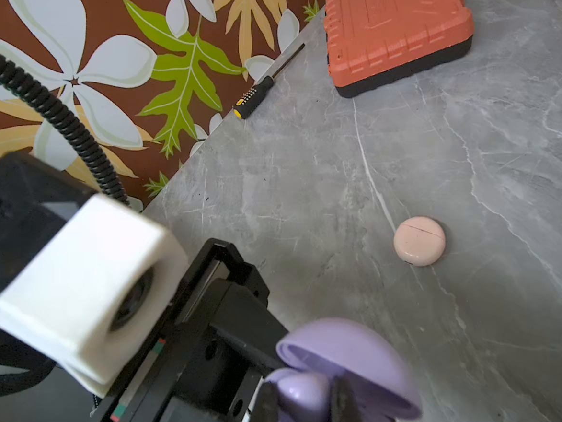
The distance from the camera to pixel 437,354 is 0.280 m.
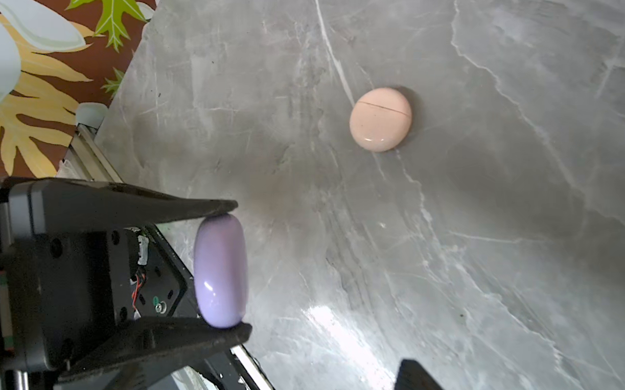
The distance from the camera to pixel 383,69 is 0.316 m.
